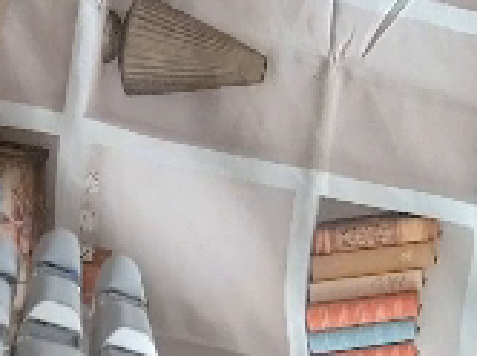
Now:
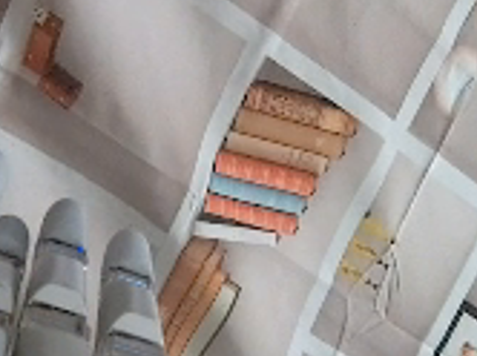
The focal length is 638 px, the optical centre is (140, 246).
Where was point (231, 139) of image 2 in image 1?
[313, 291]
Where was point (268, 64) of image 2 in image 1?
[325, 204]
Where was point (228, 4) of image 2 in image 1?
[263, 163]
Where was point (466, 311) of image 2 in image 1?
out of view
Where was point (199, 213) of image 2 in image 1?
out of view
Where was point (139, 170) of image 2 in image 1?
out of view
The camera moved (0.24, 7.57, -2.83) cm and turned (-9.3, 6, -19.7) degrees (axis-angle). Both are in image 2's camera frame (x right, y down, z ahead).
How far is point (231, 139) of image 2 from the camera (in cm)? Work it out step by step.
Match in image 1: (313, 291)
Lens distortion: small, but non-square pixels can throw off triangulation
Depth by eye ≈ 58.3 cm
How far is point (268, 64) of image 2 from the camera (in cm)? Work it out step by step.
Match in image 1: (325, 204)
Lens distortion: small, but non-square pixels can throw off triangulation
Depth by eye ≈ 57.4 cm
